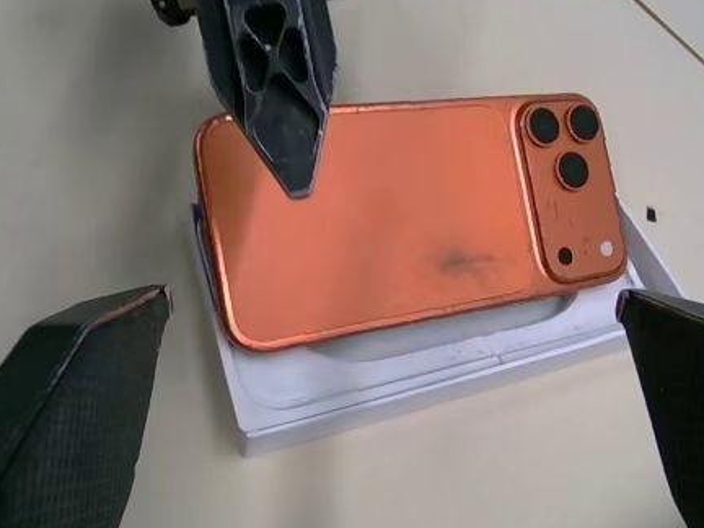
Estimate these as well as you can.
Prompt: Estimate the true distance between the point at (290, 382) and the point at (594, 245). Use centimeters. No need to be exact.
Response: 12cm

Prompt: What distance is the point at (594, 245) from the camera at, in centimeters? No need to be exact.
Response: 23cm

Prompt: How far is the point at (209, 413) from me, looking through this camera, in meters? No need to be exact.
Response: 0.20m

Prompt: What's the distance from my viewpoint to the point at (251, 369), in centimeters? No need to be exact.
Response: 20cm

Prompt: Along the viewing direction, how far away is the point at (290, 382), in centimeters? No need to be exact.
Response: 20cm

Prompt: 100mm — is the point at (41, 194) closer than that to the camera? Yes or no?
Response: no

